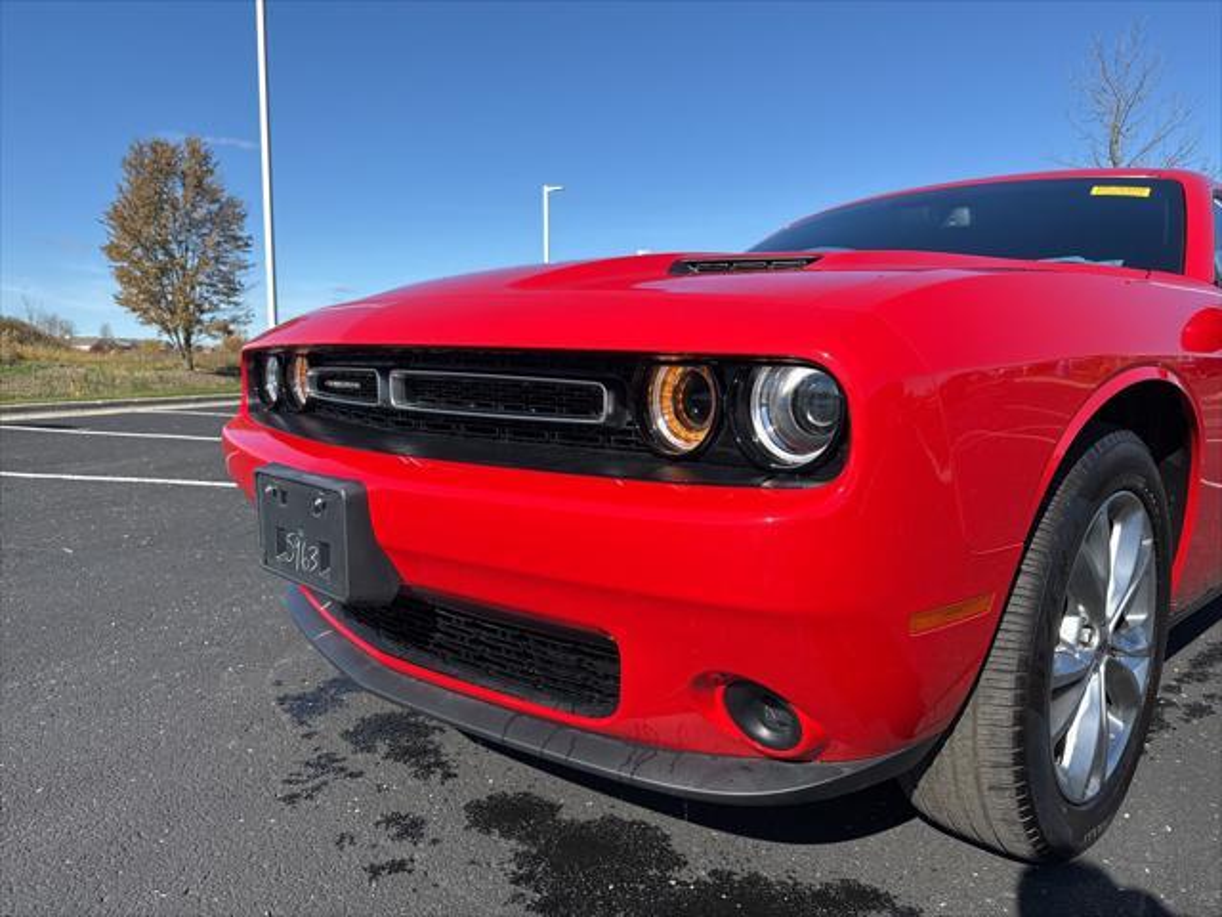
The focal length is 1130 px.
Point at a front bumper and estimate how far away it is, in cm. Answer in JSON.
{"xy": [694, 591], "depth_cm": 173.0}
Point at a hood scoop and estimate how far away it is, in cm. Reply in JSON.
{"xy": [739, 264], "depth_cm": 233.0}
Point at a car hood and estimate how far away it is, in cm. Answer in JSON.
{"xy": [646, 306], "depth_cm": 189.1}
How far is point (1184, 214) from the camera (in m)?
2.93
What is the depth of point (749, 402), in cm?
179.0
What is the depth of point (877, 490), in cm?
165.2
